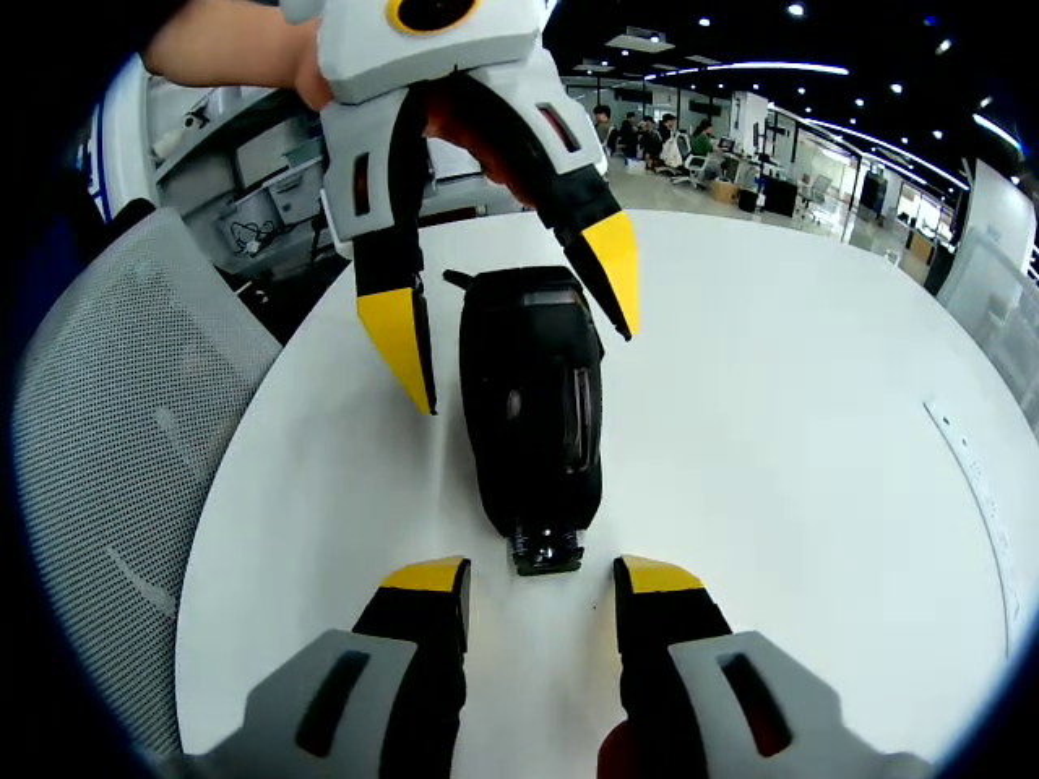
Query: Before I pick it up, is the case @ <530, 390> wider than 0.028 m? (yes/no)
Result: yes
